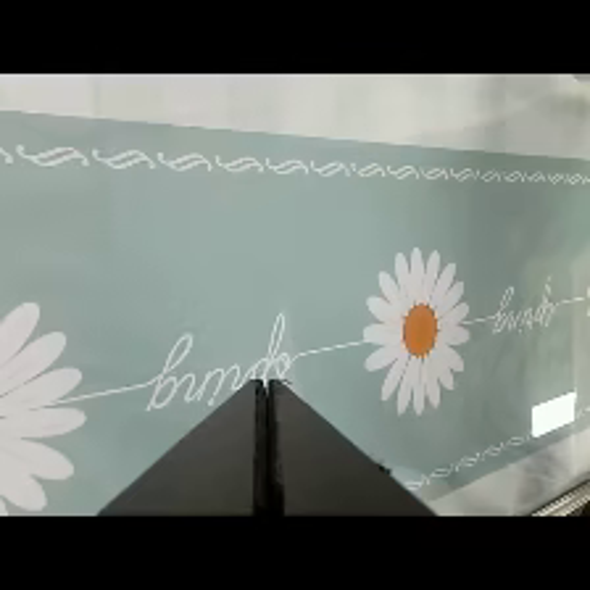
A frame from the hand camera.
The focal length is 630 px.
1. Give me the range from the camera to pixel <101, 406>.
The camera is 31.0 cm from pixel <101, 406>.
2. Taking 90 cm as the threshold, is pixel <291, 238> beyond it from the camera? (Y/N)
N.
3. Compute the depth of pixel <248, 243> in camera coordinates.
About 36.2 cm.
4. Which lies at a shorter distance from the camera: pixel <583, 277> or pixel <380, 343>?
That's pixel <380, 343>.
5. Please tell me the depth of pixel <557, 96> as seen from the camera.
It's 57.9 cm away.
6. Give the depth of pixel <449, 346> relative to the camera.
48.6 cm or so.
